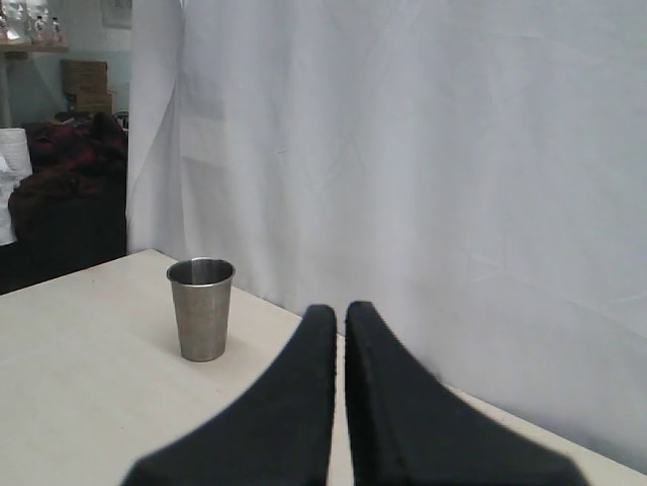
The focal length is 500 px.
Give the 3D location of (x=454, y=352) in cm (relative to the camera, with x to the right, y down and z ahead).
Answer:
(17.5, 17.4, 67.0)

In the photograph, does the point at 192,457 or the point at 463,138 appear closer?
the point at 192,457

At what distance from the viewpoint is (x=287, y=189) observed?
2.528 ft

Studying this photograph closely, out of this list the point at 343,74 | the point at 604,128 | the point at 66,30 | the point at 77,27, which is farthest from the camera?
the point at 77,27

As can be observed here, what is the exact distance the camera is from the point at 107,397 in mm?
608

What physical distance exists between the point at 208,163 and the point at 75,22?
4373 mm

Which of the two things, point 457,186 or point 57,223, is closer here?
point 457,186

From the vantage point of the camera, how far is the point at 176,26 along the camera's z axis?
2.643 feet

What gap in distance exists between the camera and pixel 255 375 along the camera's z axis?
66.6cm

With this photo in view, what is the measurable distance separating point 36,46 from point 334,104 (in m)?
3.79

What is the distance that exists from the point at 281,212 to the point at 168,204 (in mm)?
274

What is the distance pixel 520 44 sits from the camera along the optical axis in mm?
541

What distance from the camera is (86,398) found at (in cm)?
60.3

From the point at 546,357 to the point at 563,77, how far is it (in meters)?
0.32

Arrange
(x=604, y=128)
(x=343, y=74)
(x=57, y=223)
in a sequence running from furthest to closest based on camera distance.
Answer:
1. (x=57, y=223)
2. (x=343, y=74)
3. (x=604, y=128)

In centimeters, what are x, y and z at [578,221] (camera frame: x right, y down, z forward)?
(27.9, -0.1, 54.8)

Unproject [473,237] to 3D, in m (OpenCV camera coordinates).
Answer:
(0.186, 0.019, 0.619)

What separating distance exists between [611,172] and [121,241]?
2.815 feet

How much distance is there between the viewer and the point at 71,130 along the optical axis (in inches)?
42.01

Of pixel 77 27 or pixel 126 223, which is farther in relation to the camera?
pixel 77 27

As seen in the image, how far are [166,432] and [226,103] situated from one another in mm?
482

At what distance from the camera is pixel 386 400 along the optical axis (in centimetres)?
7.3

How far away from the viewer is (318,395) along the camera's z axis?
75 millimetres
